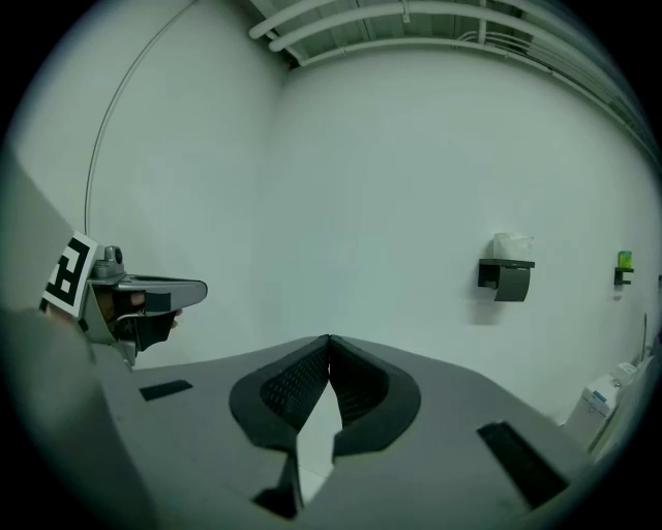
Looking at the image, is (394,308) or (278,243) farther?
(278,243)

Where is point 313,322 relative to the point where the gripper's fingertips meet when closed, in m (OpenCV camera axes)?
(-0.073, 0.228, 0.578)

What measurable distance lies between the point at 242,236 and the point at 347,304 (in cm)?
61.7

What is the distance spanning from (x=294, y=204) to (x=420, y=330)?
777 millimetres

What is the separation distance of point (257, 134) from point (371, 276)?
3.359 ft

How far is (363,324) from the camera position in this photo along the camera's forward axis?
1.981ft

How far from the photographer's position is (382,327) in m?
0.58

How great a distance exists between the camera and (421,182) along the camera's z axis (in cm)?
51.6

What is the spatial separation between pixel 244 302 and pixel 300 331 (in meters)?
0.34

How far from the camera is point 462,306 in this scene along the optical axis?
1.524ft

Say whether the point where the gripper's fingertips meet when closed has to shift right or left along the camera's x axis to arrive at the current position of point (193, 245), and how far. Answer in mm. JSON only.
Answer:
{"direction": "left", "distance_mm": 551}

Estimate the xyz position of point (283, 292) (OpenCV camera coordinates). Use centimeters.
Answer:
(-23.4, 15.5, 74.4)

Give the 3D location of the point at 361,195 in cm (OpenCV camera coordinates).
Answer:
(12.3, -26.9, 60.5)

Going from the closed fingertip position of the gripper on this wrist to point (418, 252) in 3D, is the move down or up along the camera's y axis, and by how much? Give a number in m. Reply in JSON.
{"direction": "up", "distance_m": 0.086}

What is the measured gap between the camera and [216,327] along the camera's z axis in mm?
601

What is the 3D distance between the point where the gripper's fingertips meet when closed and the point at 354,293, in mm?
527

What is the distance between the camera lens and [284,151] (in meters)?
0.76

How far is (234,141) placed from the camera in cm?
60.8

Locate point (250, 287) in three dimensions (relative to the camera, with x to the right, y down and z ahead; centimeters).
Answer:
(-44.3, 14.4, 79.9)

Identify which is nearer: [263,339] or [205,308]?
[205,308]

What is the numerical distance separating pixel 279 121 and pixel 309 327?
123.3 centimetres

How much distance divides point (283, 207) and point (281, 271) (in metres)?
0.32

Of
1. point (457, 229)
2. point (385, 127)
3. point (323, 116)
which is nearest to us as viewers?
point (457, 229)

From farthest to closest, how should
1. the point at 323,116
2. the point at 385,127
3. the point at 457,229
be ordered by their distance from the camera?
1. the point at 323,116
2. the point at 385,127
3. the point at 457,229

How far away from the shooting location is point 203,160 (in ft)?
1.62

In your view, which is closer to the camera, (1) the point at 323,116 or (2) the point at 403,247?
(2) the point at 403,247

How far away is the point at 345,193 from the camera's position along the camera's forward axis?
2.065ft
